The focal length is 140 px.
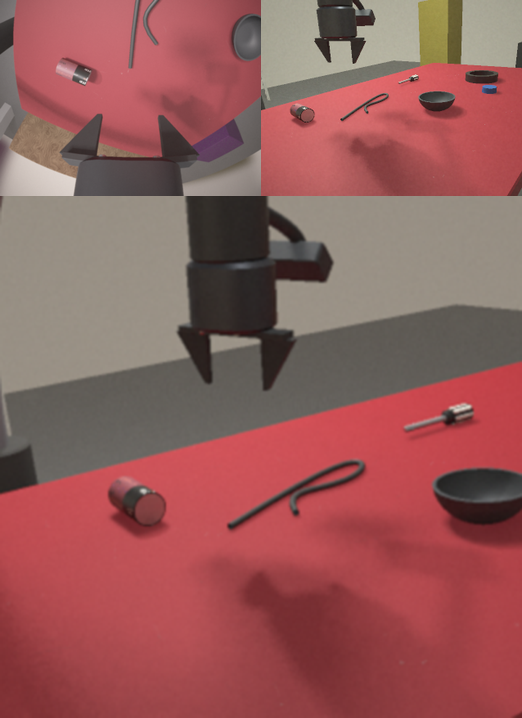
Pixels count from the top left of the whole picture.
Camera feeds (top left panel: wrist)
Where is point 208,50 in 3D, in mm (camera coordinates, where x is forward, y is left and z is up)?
(197, -134, 82)

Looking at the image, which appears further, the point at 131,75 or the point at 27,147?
the point at 27,147

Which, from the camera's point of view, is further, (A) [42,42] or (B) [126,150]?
(B) [126,150]

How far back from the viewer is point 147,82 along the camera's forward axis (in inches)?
10.13

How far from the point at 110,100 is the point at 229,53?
0.864 feet

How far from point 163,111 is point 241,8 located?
0.272 m

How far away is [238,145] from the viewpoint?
1154 millimetres

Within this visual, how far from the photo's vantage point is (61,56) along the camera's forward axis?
0.227 m

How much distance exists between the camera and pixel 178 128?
0.355m

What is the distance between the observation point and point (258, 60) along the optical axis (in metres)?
0.185

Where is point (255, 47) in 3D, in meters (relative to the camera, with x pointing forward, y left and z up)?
(0.157, -0.225, 0.092)

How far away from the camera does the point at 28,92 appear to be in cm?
30.3

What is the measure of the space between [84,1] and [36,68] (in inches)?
7.30

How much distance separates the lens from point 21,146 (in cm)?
36.4

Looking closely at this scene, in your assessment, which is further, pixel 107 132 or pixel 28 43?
pixel 107 132

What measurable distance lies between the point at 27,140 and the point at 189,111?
55.7cm

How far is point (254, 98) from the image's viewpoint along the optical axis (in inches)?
10.09
